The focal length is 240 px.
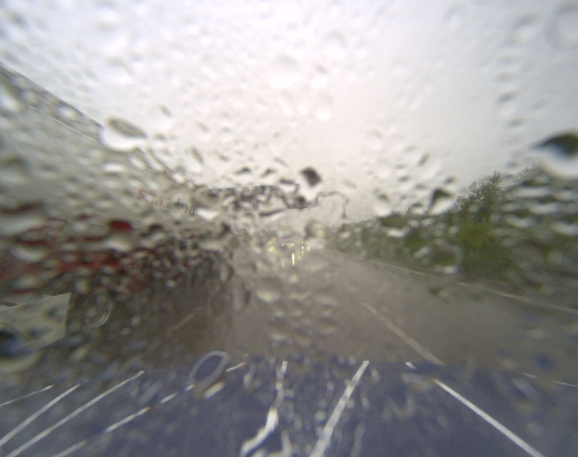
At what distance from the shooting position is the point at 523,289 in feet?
23.3

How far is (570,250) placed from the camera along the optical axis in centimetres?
654

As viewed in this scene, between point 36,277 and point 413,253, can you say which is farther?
point 413,253

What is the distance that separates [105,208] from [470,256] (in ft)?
38.2

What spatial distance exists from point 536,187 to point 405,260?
95.0 feet

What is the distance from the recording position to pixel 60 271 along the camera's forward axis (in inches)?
150

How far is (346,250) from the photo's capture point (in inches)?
1057

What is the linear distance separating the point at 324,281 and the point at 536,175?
117 feet

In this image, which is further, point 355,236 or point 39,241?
point 355,236

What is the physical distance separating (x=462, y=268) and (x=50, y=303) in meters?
12.4

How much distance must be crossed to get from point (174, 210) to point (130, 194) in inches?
72.1

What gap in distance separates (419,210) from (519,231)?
17.6 ft

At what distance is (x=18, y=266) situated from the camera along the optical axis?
3113 millimetres

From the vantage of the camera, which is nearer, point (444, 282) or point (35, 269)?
point (35, 269)

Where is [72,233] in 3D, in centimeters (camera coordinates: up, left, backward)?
(-8, 333, -363)

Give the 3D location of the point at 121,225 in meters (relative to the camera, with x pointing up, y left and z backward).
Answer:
(0.05, 3.25, -4.59)

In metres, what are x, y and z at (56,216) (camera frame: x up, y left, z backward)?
(0.16, 3.24, -3.30)

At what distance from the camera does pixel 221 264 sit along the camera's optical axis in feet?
37.4

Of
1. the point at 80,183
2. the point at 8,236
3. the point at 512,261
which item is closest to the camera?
the point at 8,236

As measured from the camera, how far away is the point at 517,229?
9.51 metres

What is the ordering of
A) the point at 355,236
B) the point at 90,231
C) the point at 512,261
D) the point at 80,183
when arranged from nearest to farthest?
1. the point at 80,183
2. the point at 90,231
3. the point at 512,261
4. the point at 355,236

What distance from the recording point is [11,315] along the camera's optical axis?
2.84 metres

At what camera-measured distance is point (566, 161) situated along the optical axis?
31322 mm
